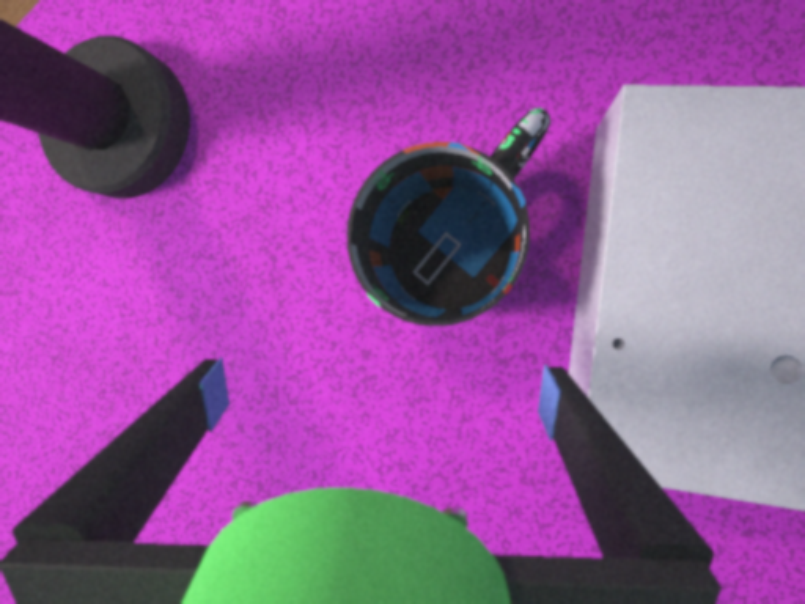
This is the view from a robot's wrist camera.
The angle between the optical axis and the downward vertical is 11 degrees.
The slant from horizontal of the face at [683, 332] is 0 degrees.
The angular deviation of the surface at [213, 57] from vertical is 90 degrees.
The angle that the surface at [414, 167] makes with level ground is 89 degrees.
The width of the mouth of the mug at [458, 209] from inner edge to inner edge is 7 cm.
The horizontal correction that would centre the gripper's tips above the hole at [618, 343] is 8 cm.
